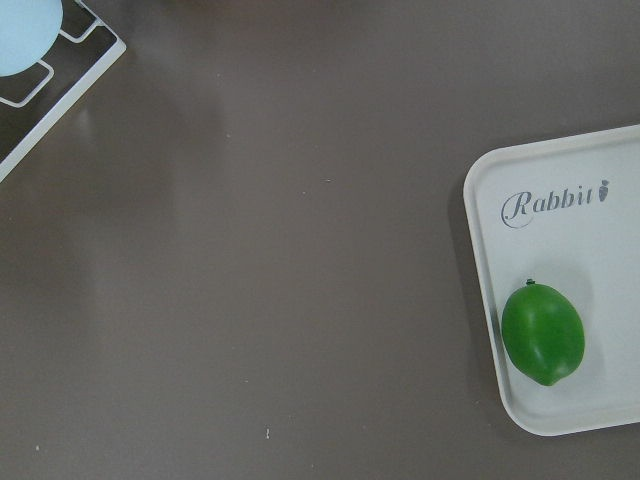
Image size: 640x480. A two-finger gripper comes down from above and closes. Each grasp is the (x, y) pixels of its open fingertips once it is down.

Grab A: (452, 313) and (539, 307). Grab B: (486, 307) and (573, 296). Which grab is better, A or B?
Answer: B

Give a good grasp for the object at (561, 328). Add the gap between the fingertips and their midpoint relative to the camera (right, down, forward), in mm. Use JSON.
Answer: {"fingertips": [[535, 387], [538, 273]], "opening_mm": 86, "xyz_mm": [164, 66, 352]}

